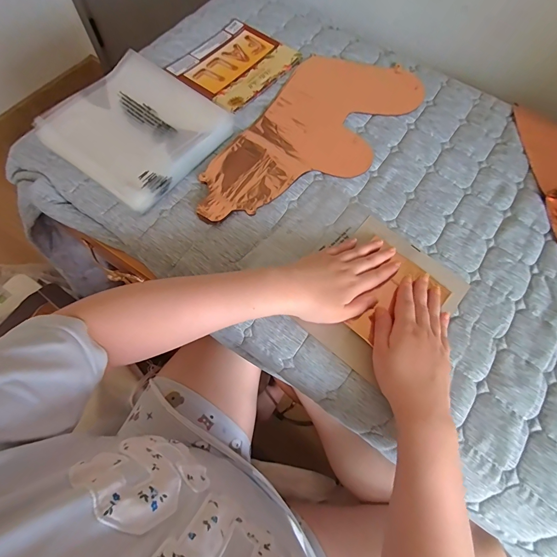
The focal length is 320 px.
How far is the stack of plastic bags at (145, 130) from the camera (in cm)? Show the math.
Edge pixels: (35, 130), (232, 118)
Real size ≈ 30.8 cm
Size in the image = √((232 − 35)² + (130 − 118)²) = 197 px
Distance = focal length × real size ÷ size in the image = 320 × 30.8 ÷ 197 = 50.0 cm
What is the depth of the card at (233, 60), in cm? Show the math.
Edge pixels: (165, 69), (301, 56)
Real size ≈ 25.0 cm
Size in the image = √((301 − 165)² + (69 − 56)²) = 137 px
Distance = focal length × real size ÷ size in the image = 320 × 25.0 ÷ 137 = 58.4 cm
